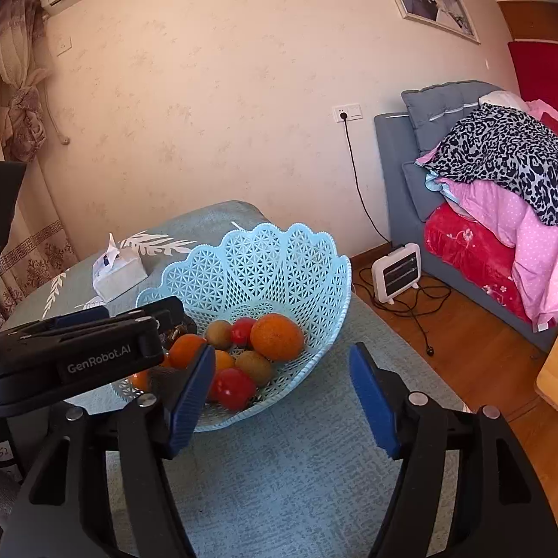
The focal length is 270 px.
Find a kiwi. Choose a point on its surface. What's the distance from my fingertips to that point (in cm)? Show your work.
Where the fingertips would meet: at (281, 354), depth ≈ 12.9 cm
Kiwi: at (250, 361), depth ≈ 17.9 cm
Ahead = object depth - fingertip depth = 17.9 - 12.9 = 5.0 cm
Right of the fingertips ≈ -2.1 cm
Down from the fingertips ≈ 1.9 cm
Straight-line distance = √(ahead² + right² + down²) = √(5.0² + (-2.1)² + 1.9²) = 5.7 cm
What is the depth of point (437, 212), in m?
1.138
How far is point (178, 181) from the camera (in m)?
1.074
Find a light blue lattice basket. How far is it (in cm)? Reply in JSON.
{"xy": [265, 270], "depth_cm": 27.6}
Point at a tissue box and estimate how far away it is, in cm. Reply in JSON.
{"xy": [122, 272], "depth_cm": 37.7}
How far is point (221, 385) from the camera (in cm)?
15.7
